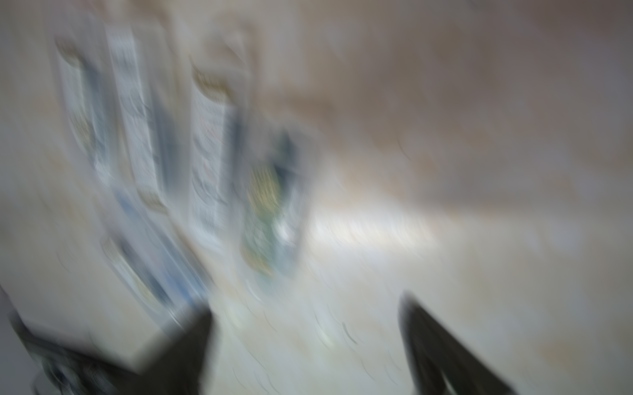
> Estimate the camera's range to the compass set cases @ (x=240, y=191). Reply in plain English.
I'd estimate 147 mm.
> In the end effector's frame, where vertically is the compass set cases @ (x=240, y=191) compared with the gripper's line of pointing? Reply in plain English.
That's 21 mm up, gripper frame.
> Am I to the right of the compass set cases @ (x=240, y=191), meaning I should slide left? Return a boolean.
True
